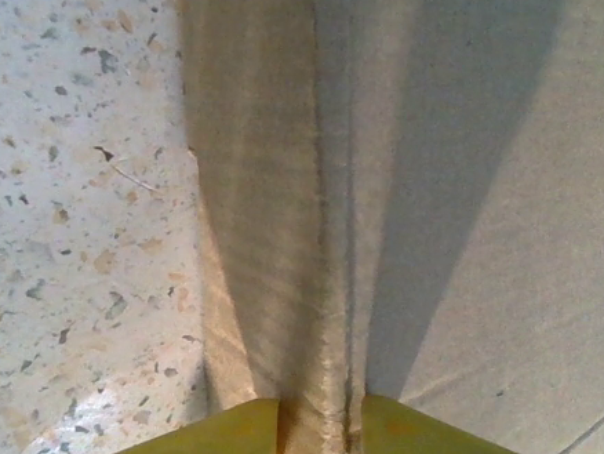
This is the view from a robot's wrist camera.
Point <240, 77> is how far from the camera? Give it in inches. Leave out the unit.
3.5
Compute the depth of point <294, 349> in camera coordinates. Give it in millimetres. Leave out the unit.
92
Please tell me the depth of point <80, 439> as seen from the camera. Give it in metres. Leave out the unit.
0.098
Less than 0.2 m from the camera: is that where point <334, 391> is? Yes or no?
Yes.
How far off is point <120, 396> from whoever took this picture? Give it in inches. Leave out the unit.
4.0
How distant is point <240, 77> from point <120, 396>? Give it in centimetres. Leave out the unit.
6.3
